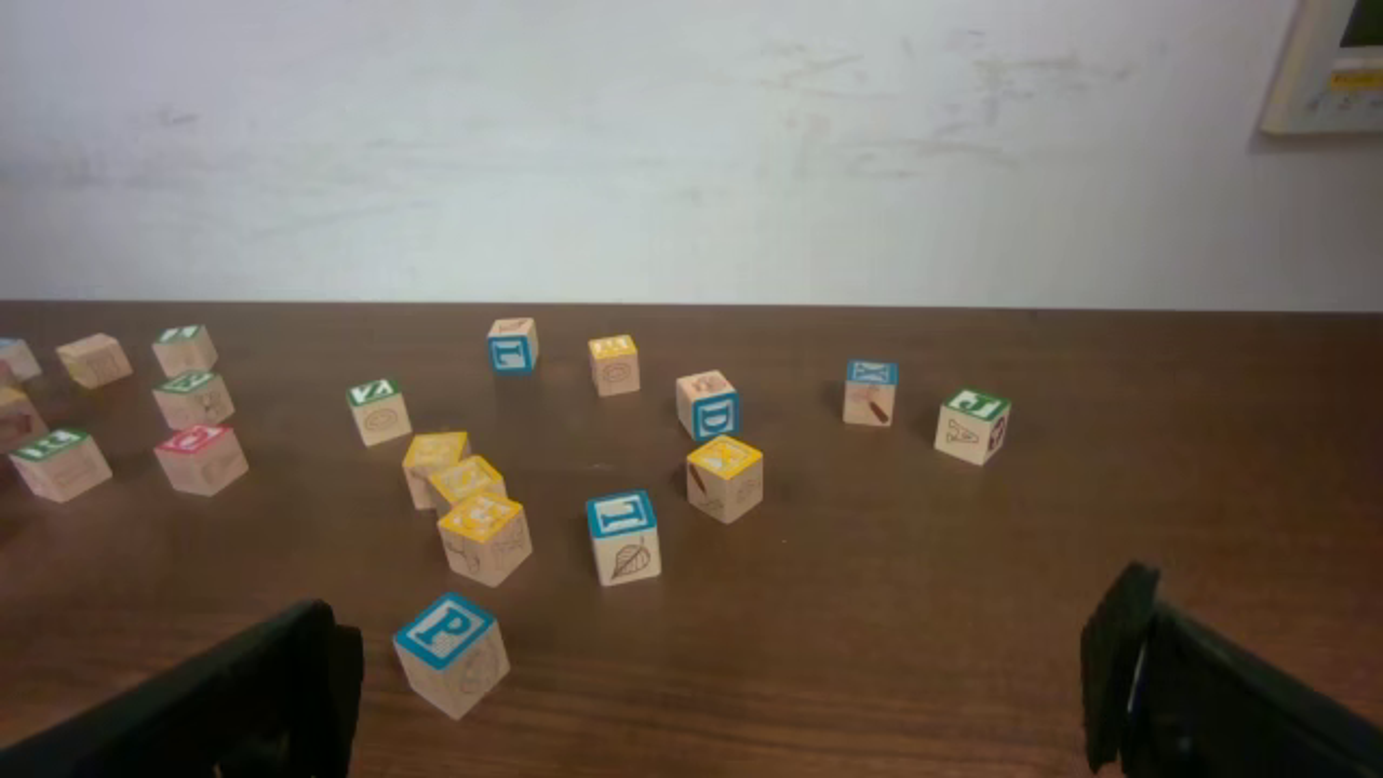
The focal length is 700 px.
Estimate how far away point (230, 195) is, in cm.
64.2
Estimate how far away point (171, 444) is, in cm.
40.9
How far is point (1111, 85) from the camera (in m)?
0.501
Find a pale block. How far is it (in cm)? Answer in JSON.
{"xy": [448, 647], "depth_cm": 27.0}
